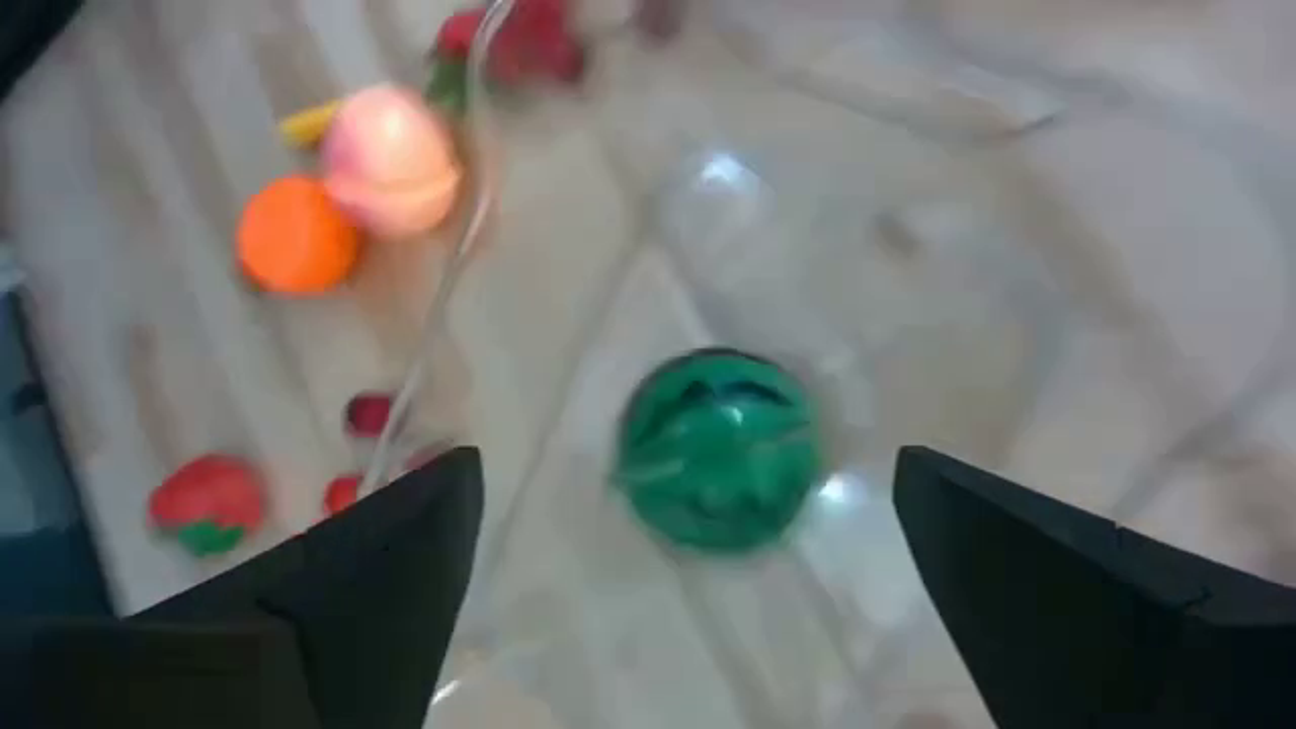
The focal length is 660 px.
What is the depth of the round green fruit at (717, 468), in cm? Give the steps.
Real size ≈ 6.8 cm
Edge pixels: (705, 552), (735, 352)
Apparent size = √((735 - 705)² + (552 - 352)²) = 202 px
Distance = focal length · real size / apparent size = 660 · 6.8 / 202 = 22.2 cm
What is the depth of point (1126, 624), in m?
0.064
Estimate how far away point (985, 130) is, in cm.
20.9
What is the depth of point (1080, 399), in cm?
19.9
